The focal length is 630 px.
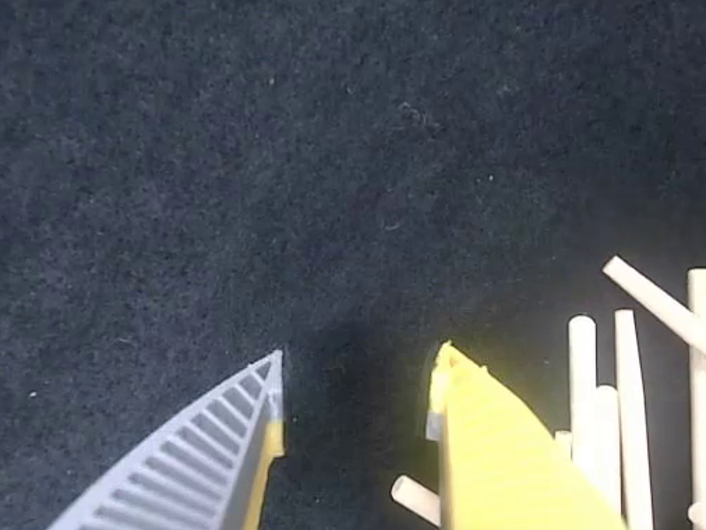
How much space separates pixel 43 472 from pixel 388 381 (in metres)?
0.08

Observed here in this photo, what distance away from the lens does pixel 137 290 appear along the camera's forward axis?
5.56 inches

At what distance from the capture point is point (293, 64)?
14.1cm

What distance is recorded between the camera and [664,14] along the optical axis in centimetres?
14.6

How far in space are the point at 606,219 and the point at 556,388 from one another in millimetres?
41

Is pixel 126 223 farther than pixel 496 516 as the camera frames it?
Yes

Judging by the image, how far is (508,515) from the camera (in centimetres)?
8.6

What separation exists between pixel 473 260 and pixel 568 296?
0.078ft

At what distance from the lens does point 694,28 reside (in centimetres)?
14.6

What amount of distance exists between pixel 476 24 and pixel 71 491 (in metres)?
0.14

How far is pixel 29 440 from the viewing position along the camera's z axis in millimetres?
141

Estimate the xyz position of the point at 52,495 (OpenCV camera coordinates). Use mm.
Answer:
(-67, 52, 142)

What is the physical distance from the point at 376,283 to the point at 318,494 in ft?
0.17

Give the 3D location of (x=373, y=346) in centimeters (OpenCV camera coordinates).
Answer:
(0.5, 1.9, 14.5)

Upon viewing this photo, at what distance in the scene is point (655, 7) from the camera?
0.15 meters

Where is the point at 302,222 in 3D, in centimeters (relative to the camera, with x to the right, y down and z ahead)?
(-1.1, -1.0, 14.3)

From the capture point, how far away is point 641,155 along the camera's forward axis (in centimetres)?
14.6

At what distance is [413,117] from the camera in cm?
14.3

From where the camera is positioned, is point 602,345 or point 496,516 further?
point 602,345

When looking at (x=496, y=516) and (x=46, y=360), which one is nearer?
(x=496, y=516)

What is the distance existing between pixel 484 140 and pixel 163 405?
9.4 cm
